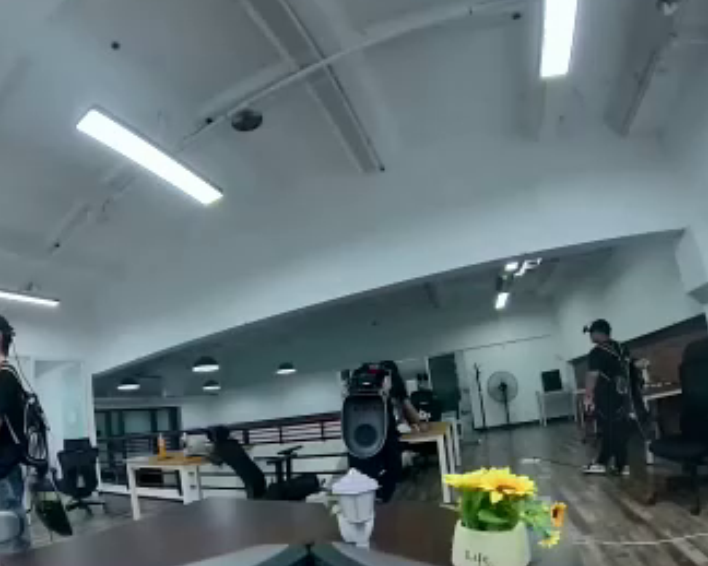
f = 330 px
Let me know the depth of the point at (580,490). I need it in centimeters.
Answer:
229.7 centimeters
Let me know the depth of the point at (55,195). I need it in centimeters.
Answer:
276.3 centimeters
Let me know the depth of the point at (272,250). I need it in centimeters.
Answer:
372.3 centimeters
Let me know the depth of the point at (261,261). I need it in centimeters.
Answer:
374.0 centimeters
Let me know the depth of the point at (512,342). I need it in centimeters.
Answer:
481.8 centimeters
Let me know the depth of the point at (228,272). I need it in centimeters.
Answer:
384.9 centimeters
